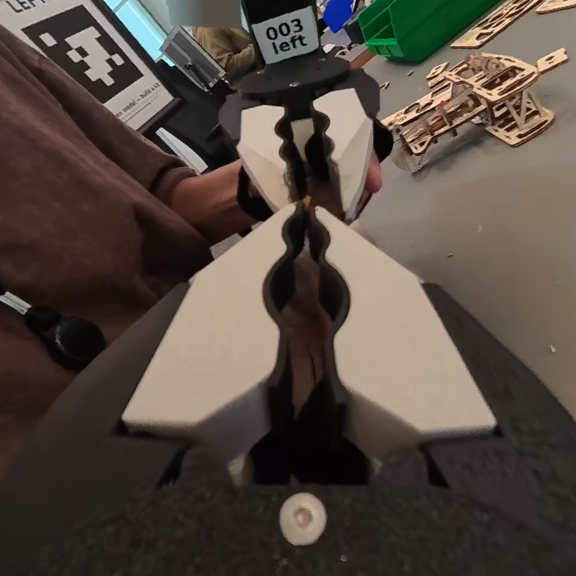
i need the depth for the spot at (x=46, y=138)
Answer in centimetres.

I'd estimate 29.1 centimetres.

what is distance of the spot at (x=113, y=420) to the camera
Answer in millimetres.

It's about 70 millimetres away.

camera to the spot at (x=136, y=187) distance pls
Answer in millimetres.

Looks like 376 millimetres.

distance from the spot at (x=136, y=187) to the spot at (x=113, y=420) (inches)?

Straight line: 13.7 inches.

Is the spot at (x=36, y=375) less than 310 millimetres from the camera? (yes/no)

yes

